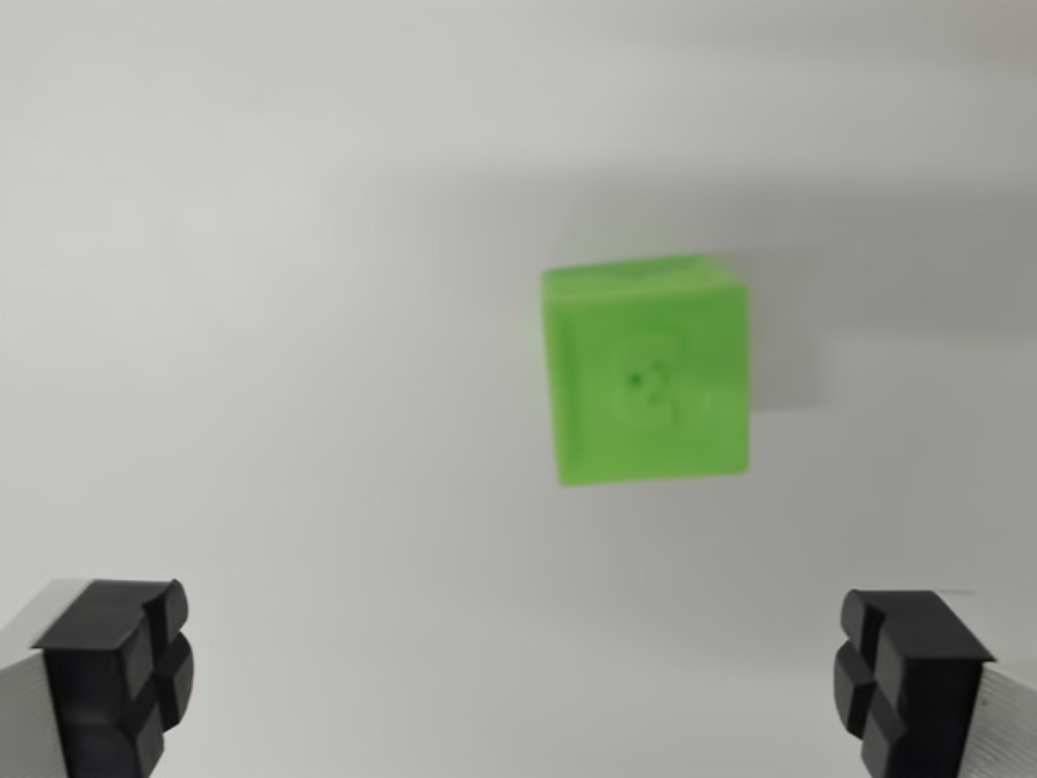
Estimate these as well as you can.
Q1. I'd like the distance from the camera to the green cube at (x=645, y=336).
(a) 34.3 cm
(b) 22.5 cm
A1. (b)

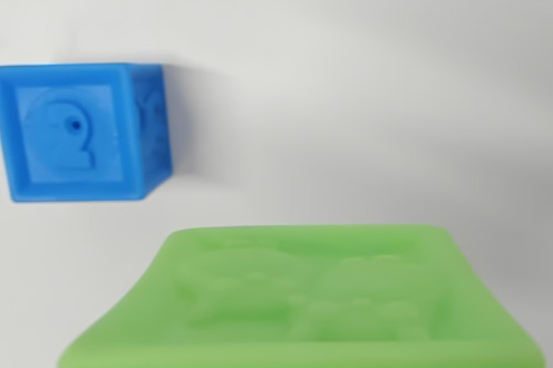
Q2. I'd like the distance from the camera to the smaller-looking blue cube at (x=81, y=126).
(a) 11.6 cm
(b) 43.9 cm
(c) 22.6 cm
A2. (c)

